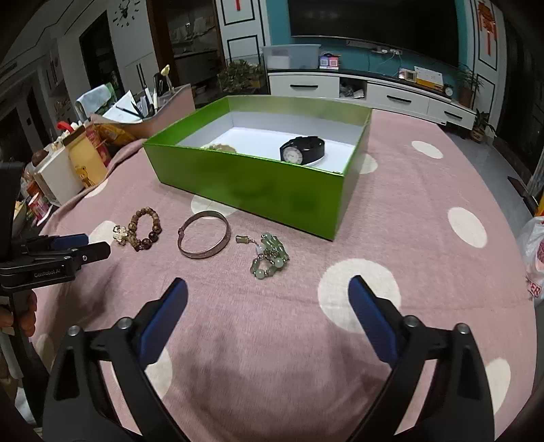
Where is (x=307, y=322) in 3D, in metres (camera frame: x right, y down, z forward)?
(0.029, 0.076, 0.142)

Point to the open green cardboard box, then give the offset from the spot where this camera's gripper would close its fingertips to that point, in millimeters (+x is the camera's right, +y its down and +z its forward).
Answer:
[251, 191], offset (-18, -64, 68)

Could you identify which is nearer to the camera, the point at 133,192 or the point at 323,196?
the point at 323,196

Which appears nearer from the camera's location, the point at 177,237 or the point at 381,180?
the point at 177,237

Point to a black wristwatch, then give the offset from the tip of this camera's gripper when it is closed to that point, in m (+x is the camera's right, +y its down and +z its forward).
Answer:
(302, 150), offset (0.042, -0.126, 0.126)

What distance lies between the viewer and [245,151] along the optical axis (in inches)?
12.78

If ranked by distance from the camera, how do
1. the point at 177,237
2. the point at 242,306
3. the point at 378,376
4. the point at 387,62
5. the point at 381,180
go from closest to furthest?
the point at 378,376 → the point at 242,306 → the point at 177,237 → the point at 381,180 → the point at 387,62

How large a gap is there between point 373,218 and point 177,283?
0.636ft

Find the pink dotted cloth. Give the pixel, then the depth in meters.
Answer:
(408,210), 0.205 meters

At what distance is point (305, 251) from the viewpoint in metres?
0.187

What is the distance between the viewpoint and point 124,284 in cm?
17.6

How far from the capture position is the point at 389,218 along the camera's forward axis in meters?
0.201

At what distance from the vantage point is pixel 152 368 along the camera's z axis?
4.67 inches

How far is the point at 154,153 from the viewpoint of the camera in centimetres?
24.4

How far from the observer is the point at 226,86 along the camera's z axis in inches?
65.38

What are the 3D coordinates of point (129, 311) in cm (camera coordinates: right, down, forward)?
(-13.5, 8.7, 15.5)

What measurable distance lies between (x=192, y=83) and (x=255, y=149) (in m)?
3.313

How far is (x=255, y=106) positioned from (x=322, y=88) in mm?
1495

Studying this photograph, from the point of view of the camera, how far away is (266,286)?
6.60 inches

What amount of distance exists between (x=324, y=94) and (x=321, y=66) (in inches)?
10.66
